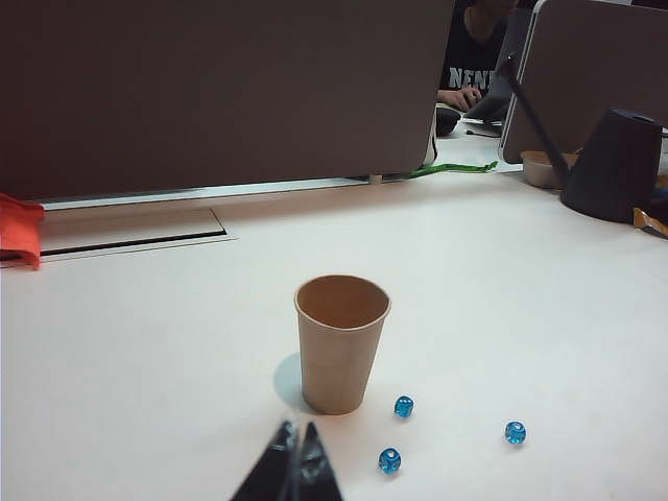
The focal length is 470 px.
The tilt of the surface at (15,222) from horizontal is 19 degrees.
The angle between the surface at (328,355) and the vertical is 9 degrees.
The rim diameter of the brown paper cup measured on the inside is 6.9 cm.
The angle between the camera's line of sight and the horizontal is 27 degrees.
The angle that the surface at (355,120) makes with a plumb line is 3 degrees.
